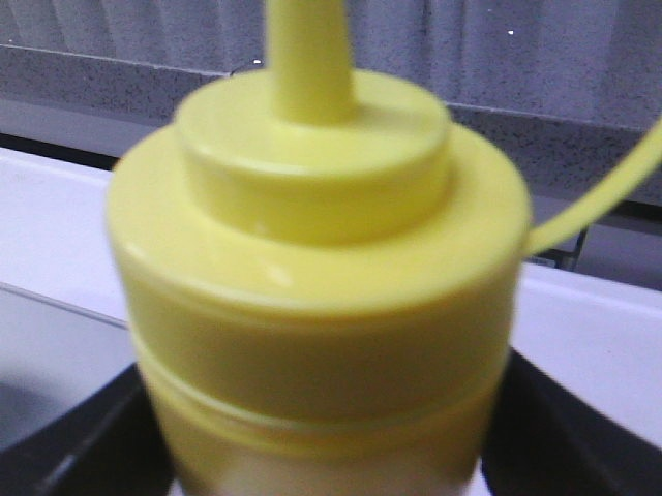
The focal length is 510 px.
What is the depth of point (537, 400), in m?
0.09
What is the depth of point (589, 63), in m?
0.34
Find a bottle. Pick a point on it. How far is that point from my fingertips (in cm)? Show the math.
Where the fingertips would meet: pixel (340, 375), depth ≈ 11.7 cm
Bottle: pixel (321, 240), depth ≈ 6.3 cm
Ahead = object depth - fingertip depth = 6.3 - 11.7 = -5.4 cm
Right of the fingertips ≈ -0.4 cm
Down from the fingertips ≈ -3.1 cm
Distance = sqrt(ahead^2 + right^2 + down^2) = sqrt((-5.4)^2 + (-0.4)^2 + (-3.1)^2) = 6.2 cm
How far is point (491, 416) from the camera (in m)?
0.10
